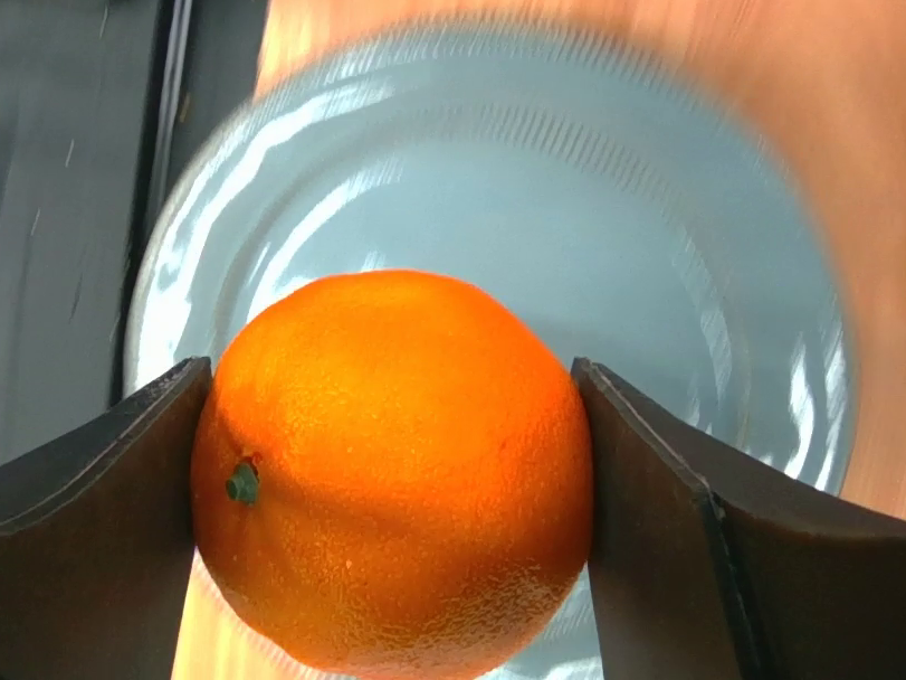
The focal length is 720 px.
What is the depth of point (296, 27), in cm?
23.4
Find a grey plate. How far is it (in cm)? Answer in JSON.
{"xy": [694, 261], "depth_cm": 21.0}
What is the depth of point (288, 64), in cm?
23.5
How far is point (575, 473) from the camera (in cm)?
11.1
